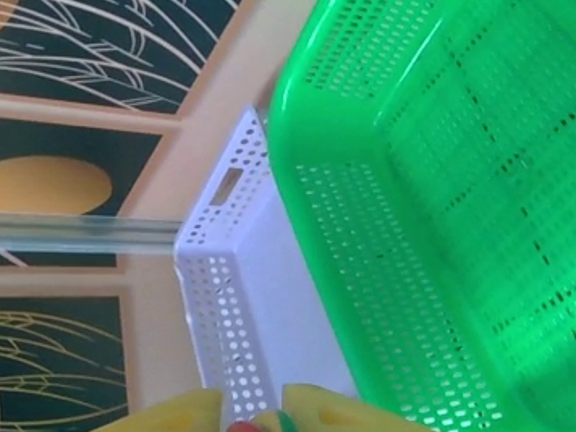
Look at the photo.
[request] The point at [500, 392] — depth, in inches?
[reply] 17.6 inches from the camera.
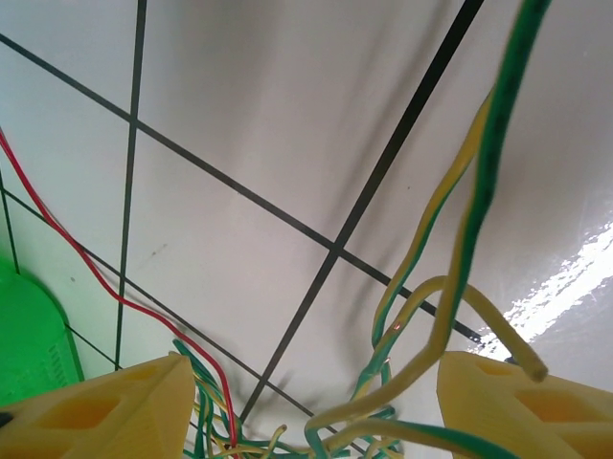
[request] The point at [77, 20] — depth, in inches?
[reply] 5.7 inches from the camera.
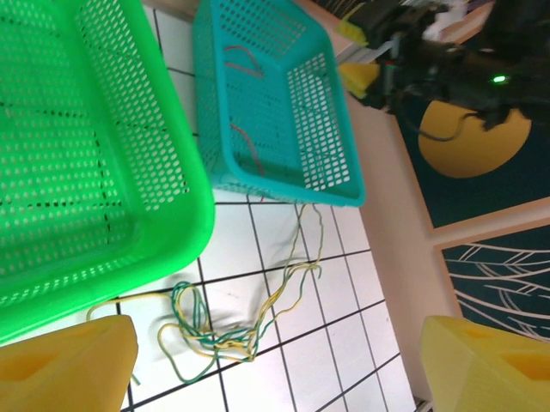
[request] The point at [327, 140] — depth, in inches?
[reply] 22.4 inches from the camera.
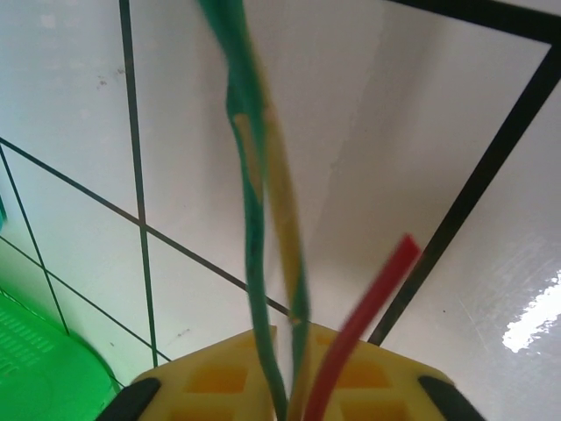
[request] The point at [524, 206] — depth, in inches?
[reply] 2.7 inches from the camera.
